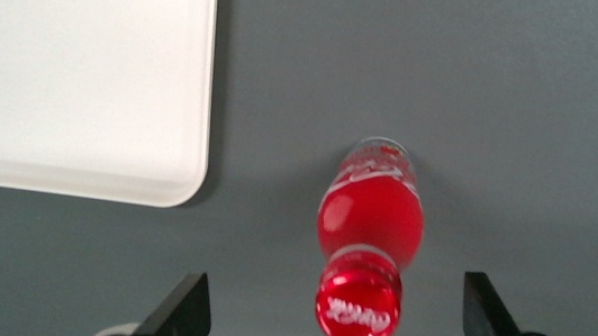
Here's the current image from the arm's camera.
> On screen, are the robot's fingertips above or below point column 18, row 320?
In the 2D image, the robot's fingertips are above point column 18, row 320.
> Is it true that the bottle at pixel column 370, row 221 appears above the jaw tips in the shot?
Yes.
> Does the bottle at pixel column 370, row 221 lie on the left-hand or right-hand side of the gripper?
Right.
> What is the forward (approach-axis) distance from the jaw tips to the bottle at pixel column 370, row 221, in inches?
Around 1.4 in to go.
